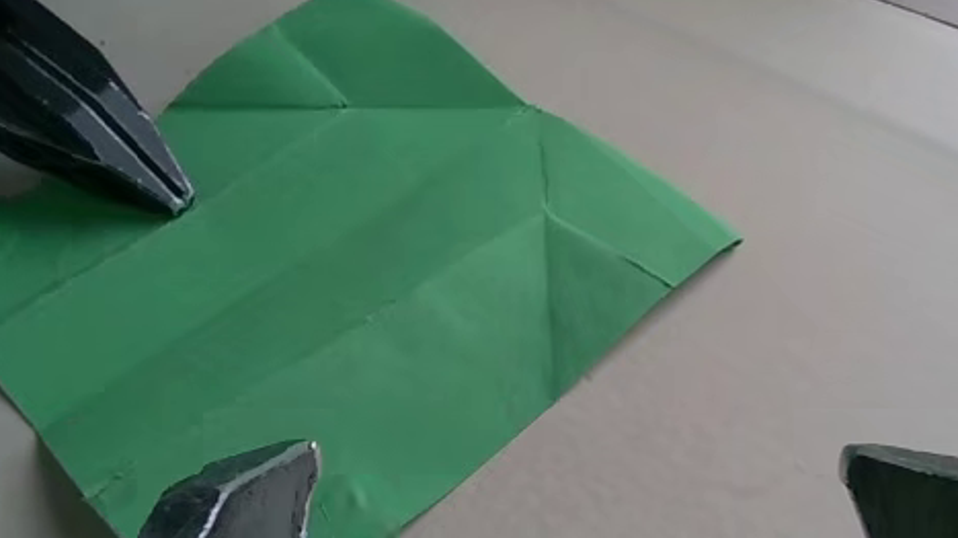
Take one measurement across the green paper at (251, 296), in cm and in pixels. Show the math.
True span: about 14.8 cm
Edges: (58, 457), (506, 87)
Span in pixels = sqrt((506 - 58)^2 + (457 - 87)^2) = 581 px
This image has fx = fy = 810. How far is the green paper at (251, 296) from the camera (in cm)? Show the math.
Distance from the camera = focal length * true span / span in pixels = 810 * 14.8 / 581 = 20.6 cm
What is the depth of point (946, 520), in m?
0.08
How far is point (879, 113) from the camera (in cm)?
22.4
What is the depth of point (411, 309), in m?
0.18
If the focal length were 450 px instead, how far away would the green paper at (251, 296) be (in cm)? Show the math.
Distance from the camera = focal length * true span / span in pixels = 450 * 14.8 / 581 = 11.5 cm
